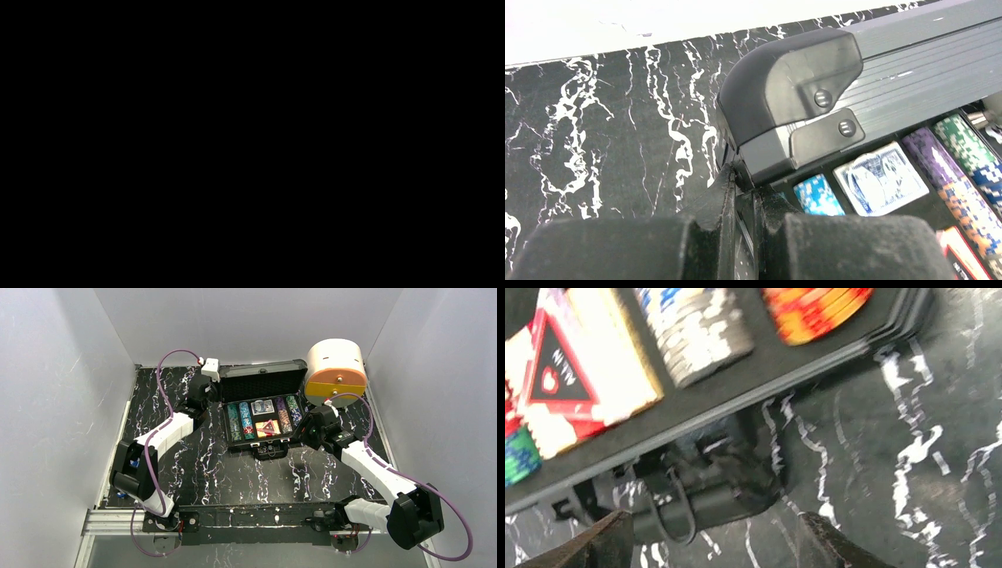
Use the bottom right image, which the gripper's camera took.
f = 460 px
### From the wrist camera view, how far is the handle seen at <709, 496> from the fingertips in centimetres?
10.3 cm.

